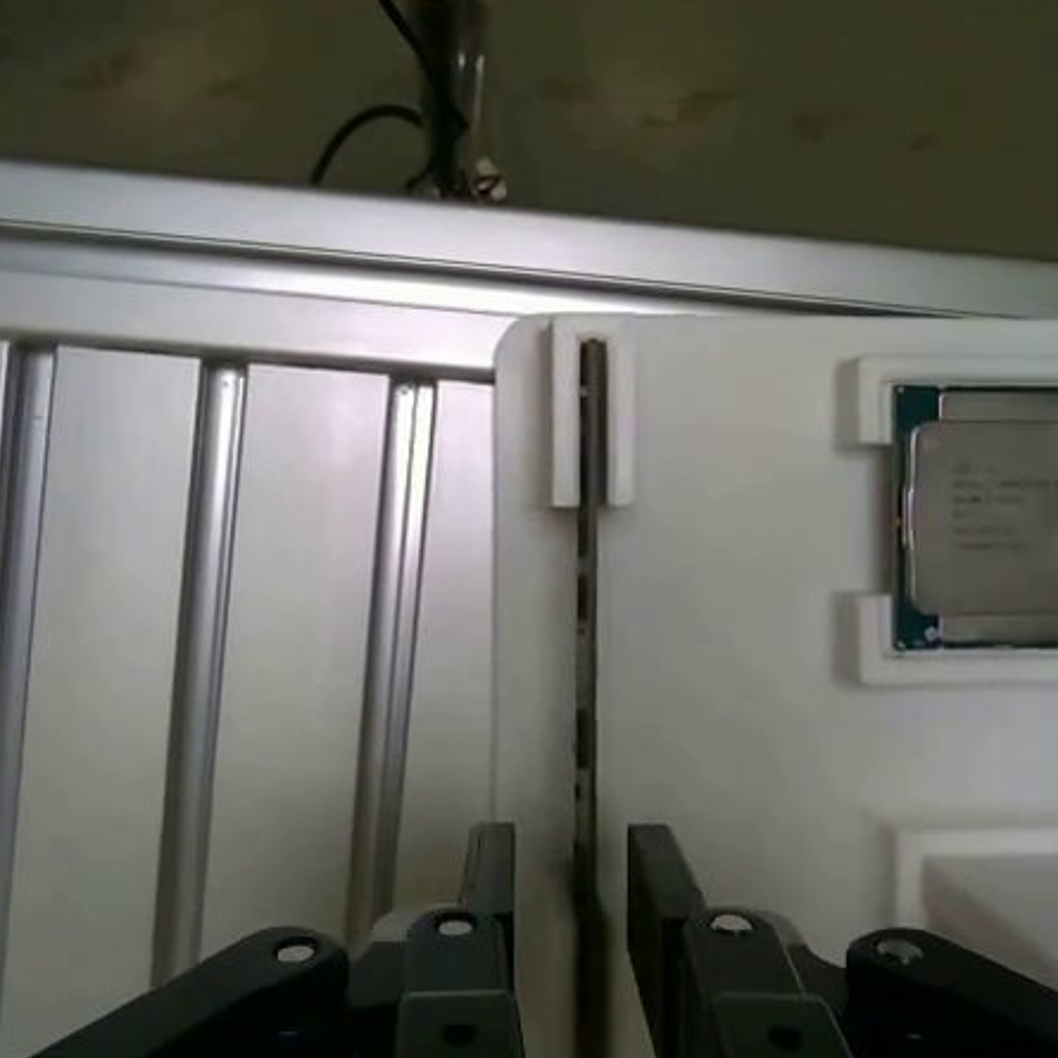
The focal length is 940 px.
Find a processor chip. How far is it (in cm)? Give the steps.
Location: (1006, 469)
Edges: (1006, 388), (1006, 645)
Apparent size = 645 - 388 = 257 px
Physical size ≈ 5.0 cm
Distance = focal length * physical size / apparent size = 940 * 5.0 / 257 = 18.3 cm
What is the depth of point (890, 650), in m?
0.183
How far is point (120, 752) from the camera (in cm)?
19.5
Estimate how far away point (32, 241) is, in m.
0.196
